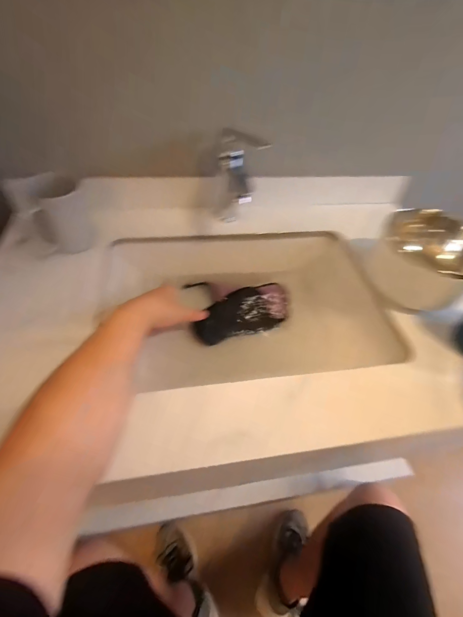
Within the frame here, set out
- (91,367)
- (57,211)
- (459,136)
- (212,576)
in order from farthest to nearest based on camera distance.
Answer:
(459,136) → (212,576) → (57,211) → (91,367)

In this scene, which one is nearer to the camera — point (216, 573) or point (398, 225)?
point (398, 225)

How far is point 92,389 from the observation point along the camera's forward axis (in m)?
0.320

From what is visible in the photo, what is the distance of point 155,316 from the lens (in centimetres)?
42.4

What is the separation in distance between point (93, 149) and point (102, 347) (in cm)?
71.5

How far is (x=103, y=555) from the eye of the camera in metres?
0.508

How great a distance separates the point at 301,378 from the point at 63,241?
425 millimetres

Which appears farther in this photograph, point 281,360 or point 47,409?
point 281,360

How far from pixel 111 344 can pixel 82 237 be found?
0.240 m

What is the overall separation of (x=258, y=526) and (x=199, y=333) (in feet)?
2.409

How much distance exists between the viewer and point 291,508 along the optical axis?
3.210 feet

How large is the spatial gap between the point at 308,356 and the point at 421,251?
0.255 metres

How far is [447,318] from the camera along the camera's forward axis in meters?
0.441

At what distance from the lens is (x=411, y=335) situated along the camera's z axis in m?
0.449

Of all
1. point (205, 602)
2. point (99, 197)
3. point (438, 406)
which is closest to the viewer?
point (438, 406)

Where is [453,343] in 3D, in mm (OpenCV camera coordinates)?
(329, 52, 439)

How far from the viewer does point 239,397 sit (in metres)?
0.365

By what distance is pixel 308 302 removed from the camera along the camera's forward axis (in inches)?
23.75

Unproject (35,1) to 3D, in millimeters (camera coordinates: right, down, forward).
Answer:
(-444, -698, 672)

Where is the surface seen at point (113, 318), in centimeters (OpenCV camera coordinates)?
(-14.9, 1.3, 37.4)

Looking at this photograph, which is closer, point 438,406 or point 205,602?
point 438,406

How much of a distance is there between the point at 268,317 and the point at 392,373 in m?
0.250

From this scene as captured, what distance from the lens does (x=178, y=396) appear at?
35.4 cm
